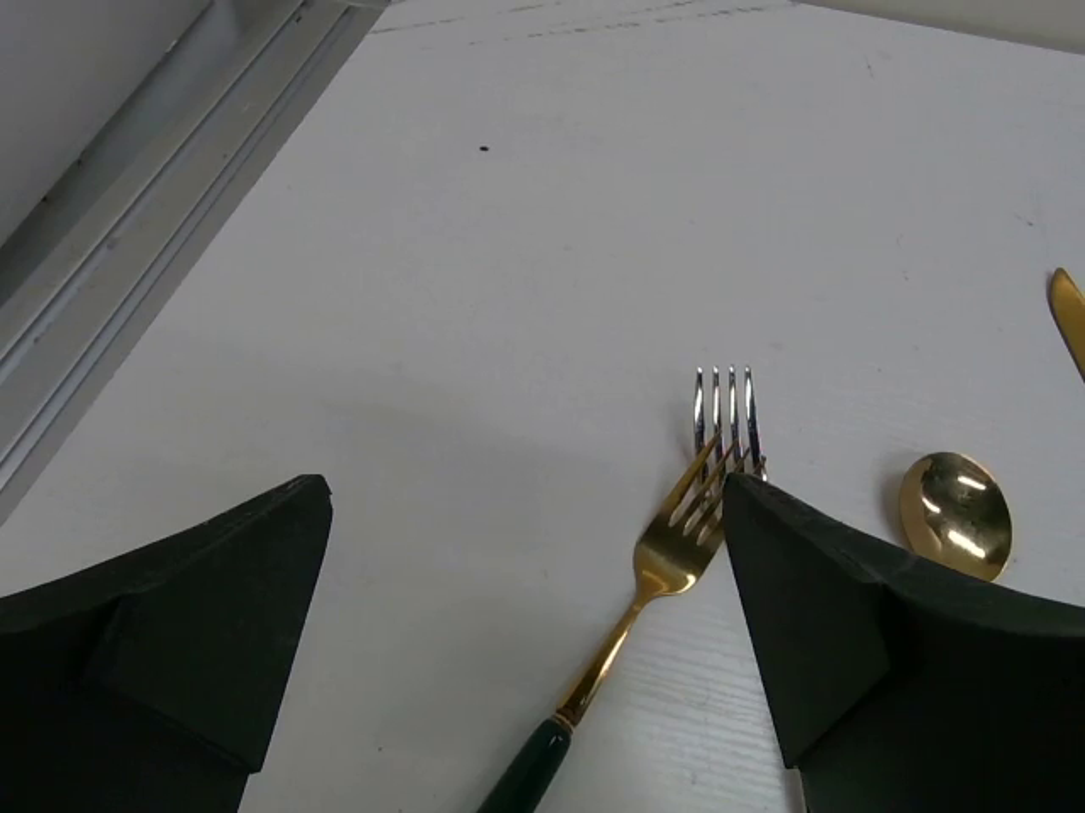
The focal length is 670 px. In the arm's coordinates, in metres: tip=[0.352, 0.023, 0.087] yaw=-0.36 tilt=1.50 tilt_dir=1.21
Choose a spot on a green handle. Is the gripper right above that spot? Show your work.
Green handle: pixel (521, 786)
Where the gripper would land: (515, 602)
Offset right in the picture: about 0.003 m
Offset up in the picture: about -0.052 m
Picture right, in the arm's axes = (cos(yaw), sin(yaw)) = (cos(-0.36), sin(-0.36)) = (0.936, -0.352)
Picture up, in the arm's axes = (-sin(yaw), cos(yaw)) = (0.352, 0.936)
Move = offset right * picture right + offset up * picture up = 0.003 * (0.936, -0.352) + (-0.052) * (0.352, 0.936) = (-0.015, -0.050) m
Target = tip + move = (0.352, 0.023) + (-0.015, -0.050) = (0.337, -0.027) m
Length of the move = sqrt((-0.015)^2 + (-0.050)^2) = 0.052 m
Lined up (within 0.02 m)? 0.052 >= 0.02, so no
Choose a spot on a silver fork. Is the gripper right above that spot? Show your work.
Silver fork: pixel (751, 453)
Where the gripper would land: (515, 602)
Offset right in the picture: about 0.086 m
Offset up in the picture: about 0.056 m
Picture right, in the arm's axes = (cos(yaw), sin(yaw)) = (cos(-0.36), sin(-0.36)) = (0.936, -0.352)
Picture up, in the arm's axes = (-sin(yaw), cos(yaw)) = (0.352, 0.936)
Move = offset right * picture right + offset up * picture up = 0.086 * (0.936, -0.352) + 0.056 * (0.352, 0.936) = (0.100, 0.022) m
Target = tip + move = (0.352, 0.023) + (0.100, 0.022) = (0.452, 0.045) m
Length of the move = sqrt(0.100^2 + 0.022^2) = 0.102 m
Lined up (within 0.02 m)? 0.102 >= 0.02, so no
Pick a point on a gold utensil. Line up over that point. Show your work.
Gold utensil: pixel (1060, 288)
Where the gripper would land: (515, 602)
Offset right in the picture: about 0.245 m
Offset up in the picture: about 0.146 m
Picture right, in the arm's axes = (cos(yaw), sin(yaw)) = (cos(-0.36), sin(-0.36)) = (0.936, -0.352)
Picture up, in the arm's axes = (-sin(yaw), cos(yaw)) = (0.352, 0.936)
Move = offset right * picture right + offset up * picture up = 0.245 * (0.936, -0.352) + 0.146 * (0.352, 0.936) = (0.281, 0.050) m
Target = tip + move = (0.352, 0.023) + (0.281, 0.050) = (0.633, 0.073) m
Length of the move = sqrt(0.281^2 + 0.050^2) = 0.285 m
Lined up before the move (within 0.02 m)? 0.285 >= 0.02, so no
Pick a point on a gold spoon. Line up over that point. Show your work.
Gold spoon: pixel (955, 512)
Where the gripper would land: (515, 602)
Offset right in the picture: about 0.150 m
Offset up in the picture: about 0.029 m
Picture right, in the arm's axes = (cos(yaw), sin(yaw)) = (cos(-0.36), sin(-0.36)) = (0.936, -0.352)
Picture up, in the arm's axes = (-sin(yaw), cos(yaw)) = (0.352, 0.936)
Move = offset right * picture right + offset up * picture up = 0.150 * (0.936, -0.352) + 0.029 * (0.352, 0.936) = (0.151, -0.026) m
Target = tip + move = (0.352, 0.023) + (0.151, -0.026) = (0.503, -0.003) m
Length of the move = sqrt(0.151^2 + (-0.026)^2) = 0.153 m
Lined up before the move (within 0.02 m)? 0.153 >= 0.02, so no
